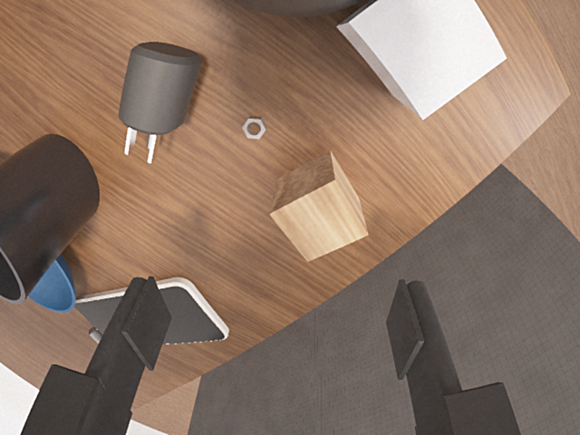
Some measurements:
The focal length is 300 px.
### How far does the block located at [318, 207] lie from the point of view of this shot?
About 125mm from the camera.

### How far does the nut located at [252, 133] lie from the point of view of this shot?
About 138mm from the camera.

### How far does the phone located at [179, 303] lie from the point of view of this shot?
About 206mm from the camera.

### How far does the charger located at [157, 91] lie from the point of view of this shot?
About 100mm from the camera.

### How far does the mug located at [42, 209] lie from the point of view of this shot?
About 114mm from the camera.

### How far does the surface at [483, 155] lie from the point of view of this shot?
About 138mm from the camera.

